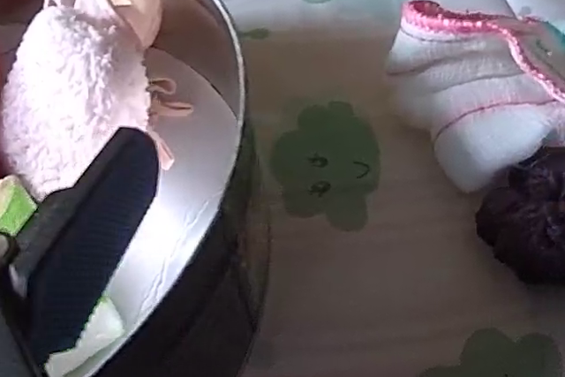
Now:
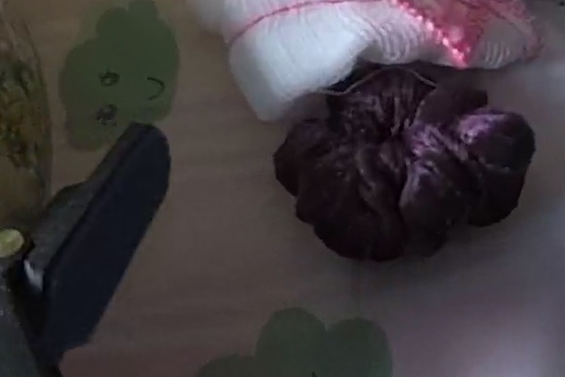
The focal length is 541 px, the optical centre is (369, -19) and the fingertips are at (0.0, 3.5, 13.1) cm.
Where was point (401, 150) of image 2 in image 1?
out of view
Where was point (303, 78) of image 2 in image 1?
[504, 155]
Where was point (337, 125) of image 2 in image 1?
[523, 191]
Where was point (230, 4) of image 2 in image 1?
[440, 104]
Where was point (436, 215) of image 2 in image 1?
out of view
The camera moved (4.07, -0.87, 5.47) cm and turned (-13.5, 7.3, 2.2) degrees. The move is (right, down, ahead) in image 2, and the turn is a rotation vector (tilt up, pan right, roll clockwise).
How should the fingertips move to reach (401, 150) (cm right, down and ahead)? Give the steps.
Match in image 1: out of view, so can't triangulate
Depth by eye ≈ 12.3 cm
Right of the camera ≈ 0.7 cm
Down from the camera ≈ 4.0 cm
Offset = (right, down, depth) - fingertips = (0.7, 4.0, 12.3) - (0.0, 3.5, 13.1) = (0.7, 0.5, -0.8) cm
Between the fingers? yes
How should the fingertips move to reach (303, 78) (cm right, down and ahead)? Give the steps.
Match in image 1: (504, 155)
Lens distortion: too large to triangulate
Depth by eye ≈ 13.3 cm
Right of the camera = (x - centre x) · depth / focal length = (303 - 369) · 13.3 / 541 = -1.6 cm
Down from the camera = (y - centre y) · depth / focal length = (78 - (-19)) · 13.3 / 541 = 2.4 cm
Offset = (right, down, depth) - fingertips = (-1.6, 2.4, 13.3) - (0.0, 3.5, 13.1) = (-1.6, -1.1, 0.2) cm
Between the fingers? maybe
